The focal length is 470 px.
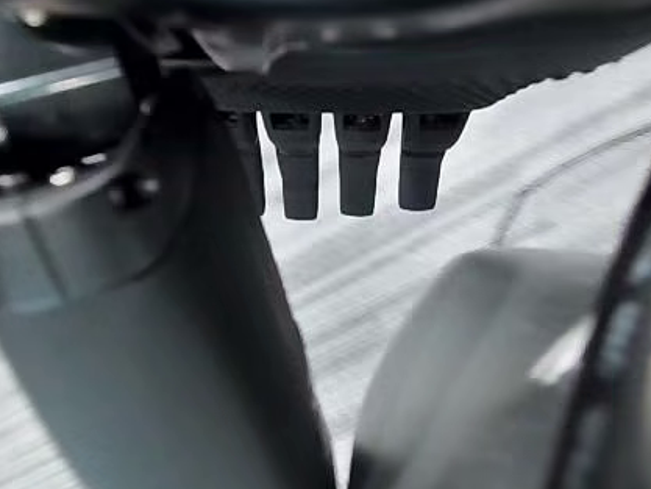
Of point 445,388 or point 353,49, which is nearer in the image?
point 353,49

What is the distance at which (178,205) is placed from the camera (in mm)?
64

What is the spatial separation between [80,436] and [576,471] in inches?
2.87

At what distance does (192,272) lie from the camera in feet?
0.22

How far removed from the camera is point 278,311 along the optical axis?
0.279ft

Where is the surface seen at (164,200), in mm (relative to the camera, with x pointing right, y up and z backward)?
(-22, 6, -63)

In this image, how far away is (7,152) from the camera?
63 millimetres

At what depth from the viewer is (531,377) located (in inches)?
3.79

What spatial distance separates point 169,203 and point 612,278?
2.63 inches

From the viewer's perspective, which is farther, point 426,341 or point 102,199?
point 426,341

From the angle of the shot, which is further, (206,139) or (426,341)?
(426,341)

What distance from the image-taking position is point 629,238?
74 mm

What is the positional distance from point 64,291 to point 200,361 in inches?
0.87

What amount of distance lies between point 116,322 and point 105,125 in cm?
2.7

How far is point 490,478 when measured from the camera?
0.09m

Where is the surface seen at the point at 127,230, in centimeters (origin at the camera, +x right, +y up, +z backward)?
(-2.6, 0.2, -6.1)

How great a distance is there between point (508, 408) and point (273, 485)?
4.7cm

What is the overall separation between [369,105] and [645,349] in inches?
2.26

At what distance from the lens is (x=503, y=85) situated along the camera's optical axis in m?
0.07

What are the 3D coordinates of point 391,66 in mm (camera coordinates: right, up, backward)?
(9, 25, -66)

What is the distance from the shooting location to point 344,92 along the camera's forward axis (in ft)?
0.26
